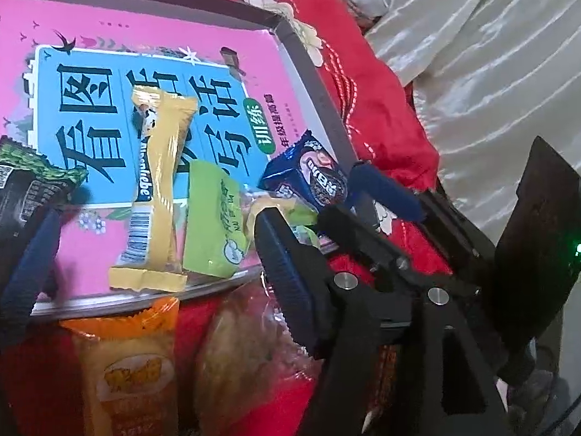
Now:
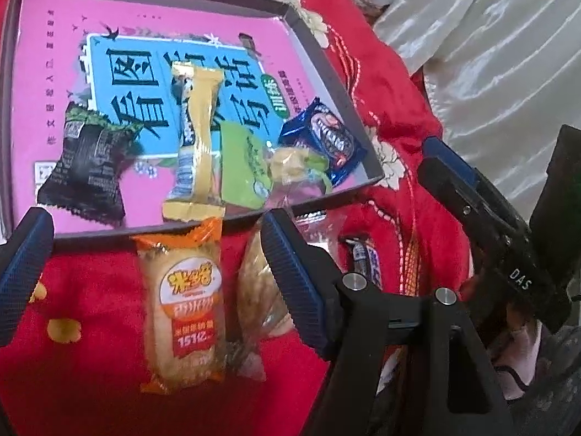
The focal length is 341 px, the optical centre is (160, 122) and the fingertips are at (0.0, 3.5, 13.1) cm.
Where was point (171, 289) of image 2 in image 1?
[109, 388]
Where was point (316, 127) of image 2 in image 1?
[306, 169]
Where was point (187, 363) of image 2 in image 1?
out of view
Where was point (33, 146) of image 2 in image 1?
out of view
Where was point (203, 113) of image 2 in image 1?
[166, 154]
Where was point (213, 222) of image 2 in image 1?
[168, 304]
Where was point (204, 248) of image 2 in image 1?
[152, 340]
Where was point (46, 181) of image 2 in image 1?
out of view
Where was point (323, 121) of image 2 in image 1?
[314, 161]
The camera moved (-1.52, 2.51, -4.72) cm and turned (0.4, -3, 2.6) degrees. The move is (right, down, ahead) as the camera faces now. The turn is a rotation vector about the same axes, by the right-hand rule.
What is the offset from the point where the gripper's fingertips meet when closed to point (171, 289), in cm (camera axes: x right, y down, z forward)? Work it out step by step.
Same point in image 1: (109, 388)
Lens distortion: too large to triangulate
Depth ≈ 15.1 cm
Right of the camera ≈ 0.5 cm
Down from the camera ≈ 8.1 cm
From the fingertips = (right, down, depth) - fingertips = (0.5, 8.1, 15.1) - (0.0, 3.5, 13.1) = (0.5, 4.6, 2.0) cm
Is that point where the fingertips would close? no
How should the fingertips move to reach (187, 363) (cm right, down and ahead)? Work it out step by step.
Same point in image 1: out of view, so can't triangulate
Depth ≈ 14.7 cm
Right of the camera ≈ 1.4 cm
Down from the camera ≈ 12.7 cm
From the fingertips = (right, down, depth) - fingertips = (1.4, 12.7, 14.7) - (0.0, 3.5, 13.1) = (1.4, 9.2, 1.6) cm
Is that point where the fingertips would close? no
